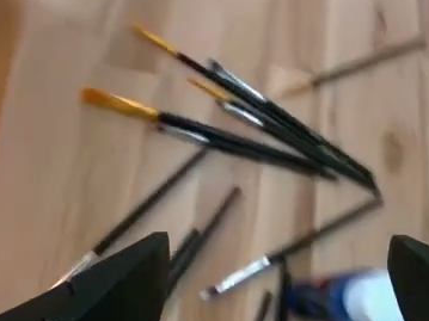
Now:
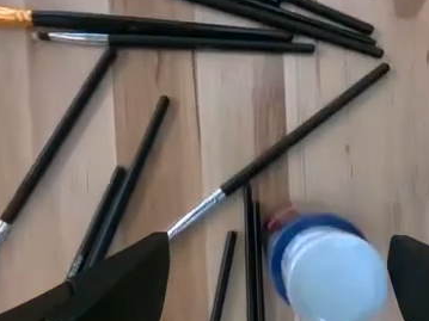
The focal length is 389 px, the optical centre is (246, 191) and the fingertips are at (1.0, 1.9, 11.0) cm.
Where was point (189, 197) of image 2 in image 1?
[240, 263]
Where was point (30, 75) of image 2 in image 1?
[141, 150]
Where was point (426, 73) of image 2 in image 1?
[402, 208]
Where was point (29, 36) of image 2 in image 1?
[147, 124]
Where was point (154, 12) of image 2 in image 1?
[236, 130]
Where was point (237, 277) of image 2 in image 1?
out of view
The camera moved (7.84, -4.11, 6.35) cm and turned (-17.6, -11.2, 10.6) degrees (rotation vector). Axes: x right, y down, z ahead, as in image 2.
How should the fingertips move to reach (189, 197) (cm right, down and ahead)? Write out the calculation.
In image 1: (240, 263)
Lens distortion: small
Without the rotation = (240, 263) rotated by (17.6, 11.2, -10.6) degrees = (319, 136)
Shift in x = 319 - 189 = 130 px
Pixels from centre = 319 - 246 = 73 px
Depth = (focal length * move right - pixels from centre * move ahead) / shift = (389 * 7.84 - 73 * 6.35) / 130 = (3049.76 - 463.55) / 130 = 2586.21 / 130 = 19.9 cm
Right of the camera = (x - centre x) * depth / focal length = (189 - 246) * 19.9 / 389 = -2.9 cm
Down from the camera = (y - centre y) * depth / focal length = (197 - 191) * 19.9 / 389 = 0.3 cm
Offset = (right, down, depth) - fingertips = (-2.9, 0.3, 19.9) - (1.0, 1.9, 11.0) = (-3.9, -1.6, 8.9) cm
Between the fingers? no
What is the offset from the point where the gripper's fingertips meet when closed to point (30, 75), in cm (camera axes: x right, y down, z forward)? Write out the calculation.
In image 1: (141, 150)
Lens distortion: small
Without the rotation = (141, 150) rotated by (17.6, 11.2, -10.6) degrees = (197, 40)
Shift in x = 197 - 30 = 167 px
Pixels from centre = 197 - 246 = -49 px
Depth = (focal length * move right - pixels from centre * move ahead) / shift = (389 * 7.84 - (-49) * 6.35) / 167 = (3049.76 - (-311.15)) / 167 = 3360.91 / 167 = 20.1 cm
Right of the camera: about -11.3 cm
Down from the camera: about -6.1 cm
Offset = (right, down, depth) - fingertips = (-11.3, -6.1, 20.1) - (1.0, 1.9, 11.0) = (-12.3, -8.0, 9.1) cm
Between the fingers? no
